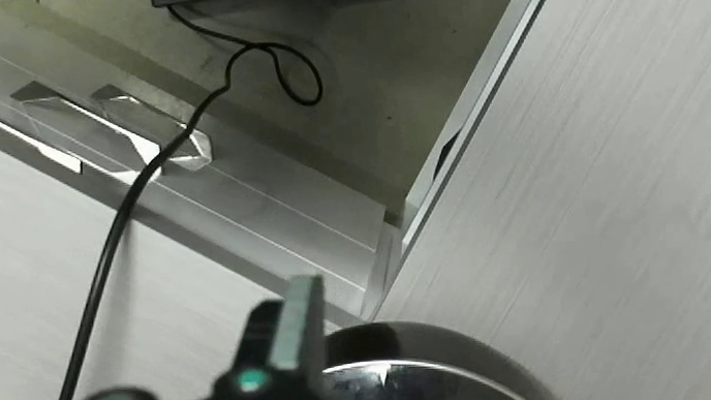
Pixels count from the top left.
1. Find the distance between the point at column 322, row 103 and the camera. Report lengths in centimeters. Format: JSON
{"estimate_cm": 144.8}
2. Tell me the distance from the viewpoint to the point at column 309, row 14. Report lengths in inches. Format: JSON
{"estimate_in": 56.2}
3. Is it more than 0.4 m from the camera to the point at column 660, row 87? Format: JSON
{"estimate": true}
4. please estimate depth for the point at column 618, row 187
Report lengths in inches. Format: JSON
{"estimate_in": 19.6}
